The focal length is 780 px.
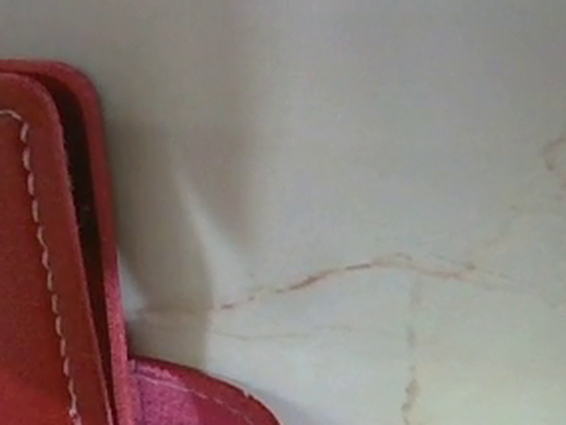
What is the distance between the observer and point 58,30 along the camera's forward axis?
0.283ft

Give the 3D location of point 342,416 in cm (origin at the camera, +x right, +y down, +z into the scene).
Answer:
(0.8, 2.6, 10.1)

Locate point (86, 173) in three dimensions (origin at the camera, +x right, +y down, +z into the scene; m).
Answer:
(-0.022, -0.004, 0.086)

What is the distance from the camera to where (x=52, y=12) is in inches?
3.37

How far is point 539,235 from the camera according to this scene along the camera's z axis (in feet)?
0.275

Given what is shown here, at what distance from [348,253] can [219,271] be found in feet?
0.054

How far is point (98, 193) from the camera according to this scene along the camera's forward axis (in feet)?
0.286

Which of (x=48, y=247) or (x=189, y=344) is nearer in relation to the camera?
(x=48, y=247)

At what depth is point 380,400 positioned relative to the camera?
0.324 ft

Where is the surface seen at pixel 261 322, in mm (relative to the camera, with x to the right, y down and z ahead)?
(-3, 14, 98)

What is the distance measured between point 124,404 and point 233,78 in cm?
4.2

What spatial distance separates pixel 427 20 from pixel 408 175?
1.7 cm

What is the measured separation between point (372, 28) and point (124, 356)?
1.92 inches

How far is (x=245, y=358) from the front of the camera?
0.331ft

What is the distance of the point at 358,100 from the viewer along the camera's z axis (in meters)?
0.082

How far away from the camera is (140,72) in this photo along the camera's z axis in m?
0.086

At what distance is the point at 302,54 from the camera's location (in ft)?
0.266

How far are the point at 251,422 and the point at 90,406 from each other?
2.2cm
